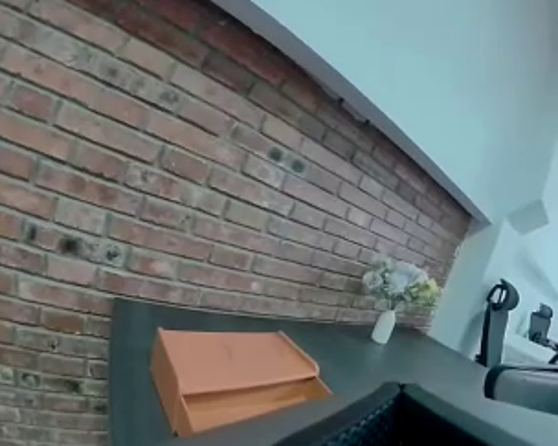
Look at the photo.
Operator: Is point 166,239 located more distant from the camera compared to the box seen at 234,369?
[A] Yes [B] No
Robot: A
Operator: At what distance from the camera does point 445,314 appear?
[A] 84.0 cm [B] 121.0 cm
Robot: B
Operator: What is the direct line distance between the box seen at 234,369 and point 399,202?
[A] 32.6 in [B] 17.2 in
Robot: A
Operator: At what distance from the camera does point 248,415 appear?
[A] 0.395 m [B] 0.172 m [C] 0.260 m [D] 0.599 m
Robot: A
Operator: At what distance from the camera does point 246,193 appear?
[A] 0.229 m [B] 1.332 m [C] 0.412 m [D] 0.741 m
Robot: D
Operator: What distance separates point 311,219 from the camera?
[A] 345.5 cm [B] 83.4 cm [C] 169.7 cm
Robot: B
